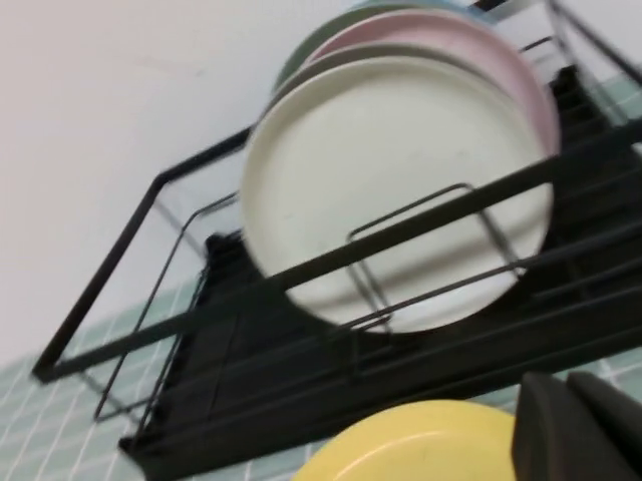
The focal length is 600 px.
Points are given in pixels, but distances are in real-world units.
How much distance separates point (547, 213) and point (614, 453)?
0.282m

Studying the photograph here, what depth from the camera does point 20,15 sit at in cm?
55.7

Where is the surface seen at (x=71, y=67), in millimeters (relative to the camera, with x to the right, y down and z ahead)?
(-230, -172, 582)

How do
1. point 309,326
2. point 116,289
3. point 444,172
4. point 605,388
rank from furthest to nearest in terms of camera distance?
point 116,289
point 309,326
point 444,172
point 605,388

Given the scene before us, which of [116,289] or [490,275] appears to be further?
[116,289]

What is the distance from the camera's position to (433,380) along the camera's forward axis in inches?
13.93

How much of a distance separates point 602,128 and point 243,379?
1.061ft

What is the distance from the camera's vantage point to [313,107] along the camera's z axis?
369 mm

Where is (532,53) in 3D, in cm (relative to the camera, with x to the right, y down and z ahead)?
(18.6, -16.5, 51.9)

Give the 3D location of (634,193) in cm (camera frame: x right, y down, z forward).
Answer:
(19.9, -3.3, 37.9)

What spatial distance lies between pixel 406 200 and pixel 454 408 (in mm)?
128

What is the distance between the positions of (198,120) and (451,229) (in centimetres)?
32.5

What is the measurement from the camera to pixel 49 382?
0.429m

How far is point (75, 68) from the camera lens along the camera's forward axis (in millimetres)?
583

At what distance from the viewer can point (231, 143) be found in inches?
23.29

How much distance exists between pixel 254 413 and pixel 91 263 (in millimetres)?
389

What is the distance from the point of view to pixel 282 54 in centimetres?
55.3

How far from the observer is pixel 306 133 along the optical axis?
379mm

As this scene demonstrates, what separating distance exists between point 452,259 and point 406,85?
11.0cm

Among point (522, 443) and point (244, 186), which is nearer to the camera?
point (522, 443)

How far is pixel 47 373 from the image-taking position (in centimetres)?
42.6

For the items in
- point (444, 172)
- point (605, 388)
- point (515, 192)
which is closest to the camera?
point (605, 388)

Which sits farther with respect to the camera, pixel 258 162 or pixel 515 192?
pixel 258 162
